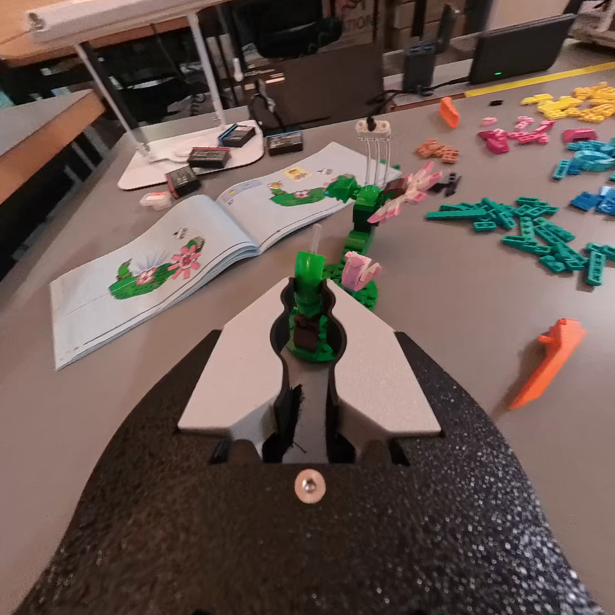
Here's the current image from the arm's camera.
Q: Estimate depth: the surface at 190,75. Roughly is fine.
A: About 1845mm.
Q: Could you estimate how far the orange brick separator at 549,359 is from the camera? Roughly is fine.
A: About 149mm.
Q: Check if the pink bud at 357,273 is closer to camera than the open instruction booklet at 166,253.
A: Yes.
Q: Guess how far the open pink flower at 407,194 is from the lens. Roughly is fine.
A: About 186mm.
